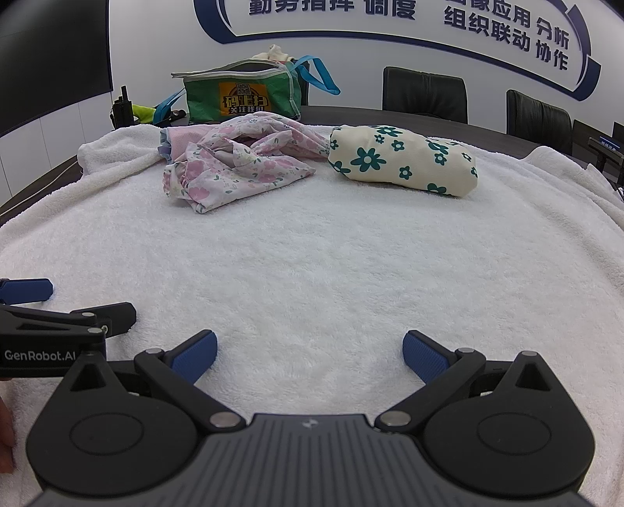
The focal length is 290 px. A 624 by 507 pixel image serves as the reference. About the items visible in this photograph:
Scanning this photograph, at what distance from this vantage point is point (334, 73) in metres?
2.01

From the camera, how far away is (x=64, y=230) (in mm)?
249

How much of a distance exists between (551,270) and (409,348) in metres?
0.18

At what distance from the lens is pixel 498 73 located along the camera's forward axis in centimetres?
171.1

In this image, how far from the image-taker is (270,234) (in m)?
0.23

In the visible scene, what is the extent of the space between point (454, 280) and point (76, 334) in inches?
8.39

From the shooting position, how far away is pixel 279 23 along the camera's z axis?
1773 mm

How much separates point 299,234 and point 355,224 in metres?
0.05

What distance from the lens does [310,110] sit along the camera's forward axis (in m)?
0.75

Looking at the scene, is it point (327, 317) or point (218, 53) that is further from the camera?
point (218, 53)

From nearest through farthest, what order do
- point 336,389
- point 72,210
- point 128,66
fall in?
1. point 336,389
2. point 72,210
3. point 128,66

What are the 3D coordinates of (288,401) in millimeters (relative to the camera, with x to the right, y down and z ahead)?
(-11, 62, 123)

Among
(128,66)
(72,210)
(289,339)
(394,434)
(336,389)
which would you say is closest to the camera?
(394,434)

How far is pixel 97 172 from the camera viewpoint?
13.61 inches

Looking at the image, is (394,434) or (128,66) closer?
(394,434)

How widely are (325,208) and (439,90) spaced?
146.8 cm

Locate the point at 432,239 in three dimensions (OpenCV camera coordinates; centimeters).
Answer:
(10.0, -2.2, 22.7)

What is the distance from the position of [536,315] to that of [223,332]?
20.6 cm

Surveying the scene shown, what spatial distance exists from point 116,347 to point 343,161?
0.872 feet

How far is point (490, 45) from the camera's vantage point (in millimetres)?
1571

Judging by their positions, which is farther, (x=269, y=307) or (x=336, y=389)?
(x=269, y=307)

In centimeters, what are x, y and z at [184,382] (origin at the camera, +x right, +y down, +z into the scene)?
(-3.5, 3.2, 6.9)

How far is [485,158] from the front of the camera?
16.93 inches
